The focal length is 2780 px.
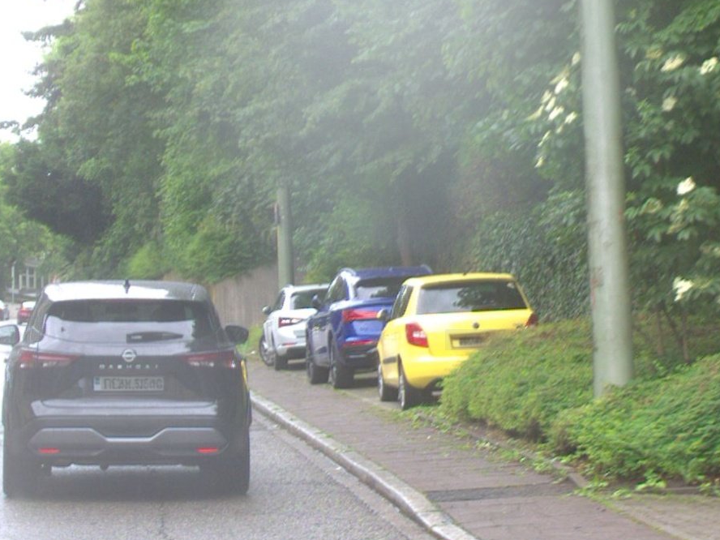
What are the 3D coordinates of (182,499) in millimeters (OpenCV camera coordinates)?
(-1345, 1725, 21000)

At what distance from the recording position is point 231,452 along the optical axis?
19.5 metres

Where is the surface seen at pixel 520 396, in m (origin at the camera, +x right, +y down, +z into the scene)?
(1.38, 1.08, 23.87)

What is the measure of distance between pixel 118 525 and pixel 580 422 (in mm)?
4115

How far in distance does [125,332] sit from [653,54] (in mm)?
4743

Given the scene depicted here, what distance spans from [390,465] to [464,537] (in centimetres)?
578

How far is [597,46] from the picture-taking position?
2172 centimetres

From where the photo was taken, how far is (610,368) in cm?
2440

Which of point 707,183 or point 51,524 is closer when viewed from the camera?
point 51,524

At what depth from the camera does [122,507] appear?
19.5 meters

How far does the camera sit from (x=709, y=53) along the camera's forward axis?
21089 mm

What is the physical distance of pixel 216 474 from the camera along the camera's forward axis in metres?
19.9

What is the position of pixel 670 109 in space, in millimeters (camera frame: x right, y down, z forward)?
(2398, -1227, 21536)

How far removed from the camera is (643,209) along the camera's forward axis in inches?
829

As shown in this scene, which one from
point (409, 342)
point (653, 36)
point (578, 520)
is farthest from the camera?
point (409, 342)

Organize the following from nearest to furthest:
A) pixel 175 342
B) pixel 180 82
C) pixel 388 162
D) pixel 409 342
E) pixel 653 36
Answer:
pixel 175 342
pixel 653 36
pixel 409 342
pixel 388 162
pixel 180 82

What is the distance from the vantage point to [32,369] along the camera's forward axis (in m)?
19.4

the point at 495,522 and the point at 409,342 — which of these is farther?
the point at 409,342

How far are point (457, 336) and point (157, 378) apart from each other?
1147cm

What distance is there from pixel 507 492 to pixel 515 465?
2074mm

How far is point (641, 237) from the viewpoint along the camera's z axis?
21.1 metres

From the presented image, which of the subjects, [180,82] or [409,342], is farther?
[180,82]

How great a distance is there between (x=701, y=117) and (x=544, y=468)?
294cm
